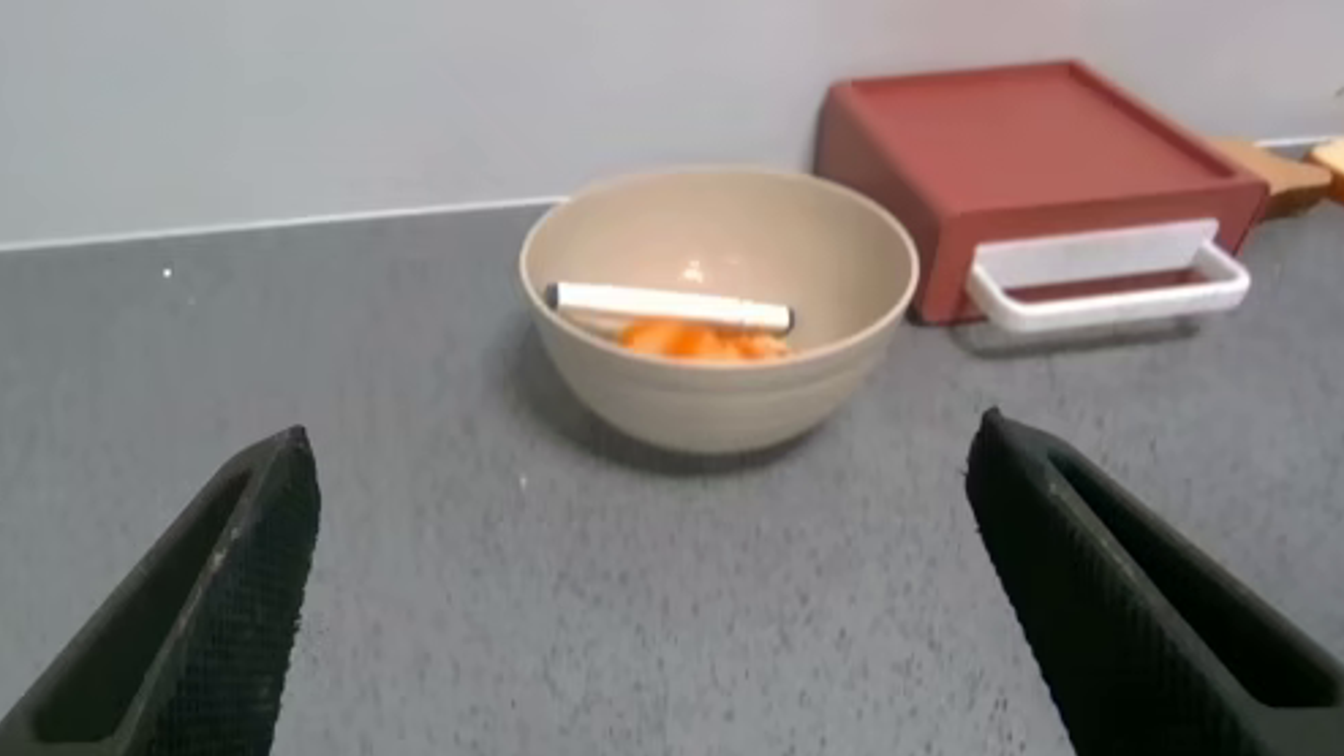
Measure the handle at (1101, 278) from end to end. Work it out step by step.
Real span ≈ 15.5 cm
Edges: (970, 292), (1238, 264)
Span in the image = √((1238 − 970)² + (292 − 264)²) = 269 px
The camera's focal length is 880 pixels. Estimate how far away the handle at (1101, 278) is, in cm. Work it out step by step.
Depth = focal length × real span / span in the image = 880 × 15.5 / 269 = 50.7 cm
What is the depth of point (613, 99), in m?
0.615
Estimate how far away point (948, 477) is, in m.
0.443
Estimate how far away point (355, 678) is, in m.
0.382
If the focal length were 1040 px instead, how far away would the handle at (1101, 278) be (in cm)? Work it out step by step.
Depth = focal length × real span / span in the image = 1040 × 15.5 / 269 = 59.9 cm
